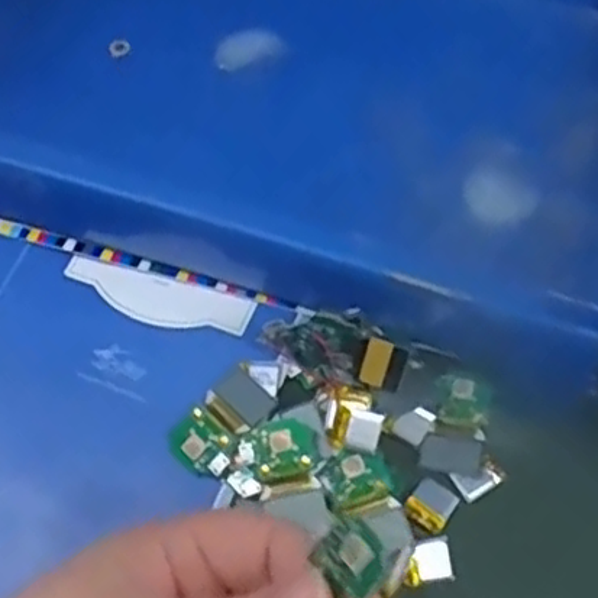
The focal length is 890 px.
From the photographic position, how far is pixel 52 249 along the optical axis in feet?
1.161

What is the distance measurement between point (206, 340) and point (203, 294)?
0.019 metres

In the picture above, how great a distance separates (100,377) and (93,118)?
10.5cm

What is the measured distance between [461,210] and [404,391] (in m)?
0.074

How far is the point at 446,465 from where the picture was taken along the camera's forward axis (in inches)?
12.23

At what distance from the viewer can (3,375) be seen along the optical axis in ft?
1.082

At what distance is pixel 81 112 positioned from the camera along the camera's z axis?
355 mm

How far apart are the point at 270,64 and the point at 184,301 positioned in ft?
0.376

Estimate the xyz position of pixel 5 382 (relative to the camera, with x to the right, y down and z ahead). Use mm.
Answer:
(-108, 31, 328)

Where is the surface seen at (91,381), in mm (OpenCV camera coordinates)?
(-76, 30, 326)

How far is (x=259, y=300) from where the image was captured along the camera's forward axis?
0.340m

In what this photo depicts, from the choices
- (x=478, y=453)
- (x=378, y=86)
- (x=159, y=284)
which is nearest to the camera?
(x=478, y=453)

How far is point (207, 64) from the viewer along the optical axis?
0.380 m

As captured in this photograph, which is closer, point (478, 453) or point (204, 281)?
point (478, 453)

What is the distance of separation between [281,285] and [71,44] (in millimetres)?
144

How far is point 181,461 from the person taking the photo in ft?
1.020

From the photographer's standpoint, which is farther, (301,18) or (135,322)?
(301,18)

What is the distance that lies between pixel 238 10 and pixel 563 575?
26.7 cm

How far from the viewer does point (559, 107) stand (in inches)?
14.63

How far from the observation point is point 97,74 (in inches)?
14.72

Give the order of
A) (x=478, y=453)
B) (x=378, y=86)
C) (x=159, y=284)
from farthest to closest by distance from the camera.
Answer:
(x=378, y=86) > (x=159, y=284) > (x=478, y=453)

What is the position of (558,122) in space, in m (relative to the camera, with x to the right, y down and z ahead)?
(0.107, -0.073, 0.368)

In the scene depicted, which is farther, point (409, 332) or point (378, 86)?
point (378, 86)
